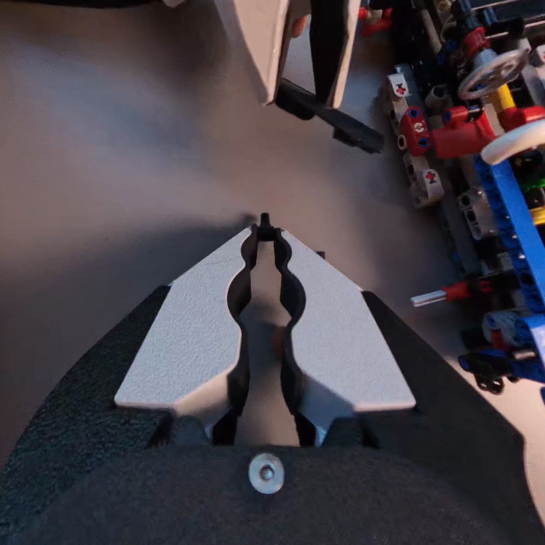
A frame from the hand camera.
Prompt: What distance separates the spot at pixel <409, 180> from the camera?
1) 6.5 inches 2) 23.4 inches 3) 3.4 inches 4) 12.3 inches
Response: 1

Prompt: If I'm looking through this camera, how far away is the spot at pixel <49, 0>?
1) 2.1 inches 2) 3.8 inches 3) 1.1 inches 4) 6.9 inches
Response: 4

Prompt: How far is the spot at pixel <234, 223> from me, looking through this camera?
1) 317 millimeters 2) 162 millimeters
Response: 2

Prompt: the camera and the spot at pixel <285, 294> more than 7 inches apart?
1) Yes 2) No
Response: 2

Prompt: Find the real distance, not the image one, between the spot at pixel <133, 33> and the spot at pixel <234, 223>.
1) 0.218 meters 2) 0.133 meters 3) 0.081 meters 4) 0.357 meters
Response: 2

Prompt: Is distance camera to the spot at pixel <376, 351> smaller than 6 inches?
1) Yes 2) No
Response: 1

